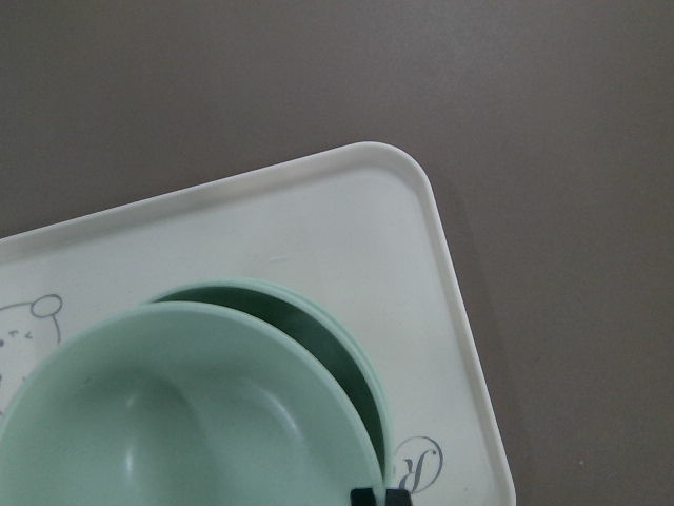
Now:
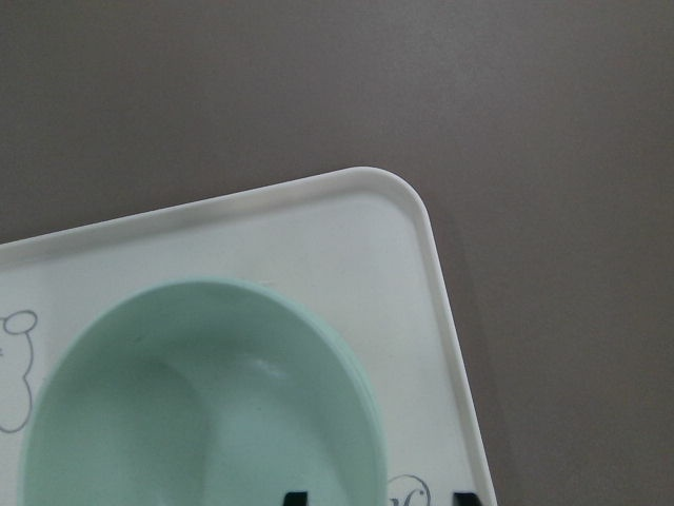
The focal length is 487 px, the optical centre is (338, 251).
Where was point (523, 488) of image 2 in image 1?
[533, 447]
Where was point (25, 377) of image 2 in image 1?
hidden
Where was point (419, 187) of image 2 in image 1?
[422, 159]
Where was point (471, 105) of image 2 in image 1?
[470, 77]
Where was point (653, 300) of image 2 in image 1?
[656, 261]
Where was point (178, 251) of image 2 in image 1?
[191, 232]
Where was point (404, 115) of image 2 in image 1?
[405, 90]
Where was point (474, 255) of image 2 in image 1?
[478, 224]
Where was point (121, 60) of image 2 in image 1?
[128, 51]
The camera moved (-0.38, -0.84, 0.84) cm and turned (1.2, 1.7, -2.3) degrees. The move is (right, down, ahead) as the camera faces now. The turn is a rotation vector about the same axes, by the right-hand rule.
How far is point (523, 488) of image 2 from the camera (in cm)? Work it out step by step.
In image 1: (533, 447)
Lens distortion: small
Without the rotation = (533, 447) rotated by (-1.2, -1.7, 2.3) degrees = (510, 464)
Parallax in y = 464 - 488 = -24 px
Pixels from centre = 464 - 251 = 213 px
Depth = (focal length × move down - pixels from centre × move ahead) / parallax = (487 × (-0.84) - 213 × 0.84) / (-24) = (-409.08 - 178.92) / (-24) = -588 / (-24) = 24.5 cm
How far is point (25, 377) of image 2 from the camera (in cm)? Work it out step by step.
In image 1: hidden, so can't triangulate
Depth by eye ≈ 25.9 cm
